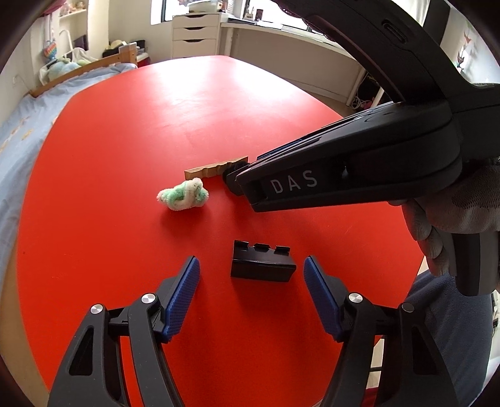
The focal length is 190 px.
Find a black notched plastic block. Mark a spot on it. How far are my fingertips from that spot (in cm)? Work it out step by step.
Where the fingertips would meet: pixel (251, 262), depth ≈ 13.1 cm
Black notched plastic block: pixel (262, 263), depth ≈ 11.6 cm
Forward = object depth − fingertip depth = 11.6 − 13.1 = -1.5 cm
Right of the fingertips ≈ 0.7 cm
Down from the fingertips ≈ -0.3 cm
Straight-line distance = √(forward² + right² + down²) = √((-1.5)² + 0.7² + (-0.3)²) = 1.7 cm
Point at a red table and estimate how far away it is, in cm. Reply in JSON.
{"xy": [131, 131], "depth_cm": 19.9}
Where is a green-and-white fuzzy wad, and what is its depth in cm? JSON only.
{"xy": [184, 199], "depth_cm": 13.7}
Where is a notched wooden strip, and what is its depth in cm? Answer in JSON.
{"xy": [212, 171], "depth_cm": 16.9}
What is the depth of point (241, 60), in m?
1.451
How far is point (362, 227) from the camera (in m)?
0.167
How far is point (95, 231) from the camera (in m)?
0.123
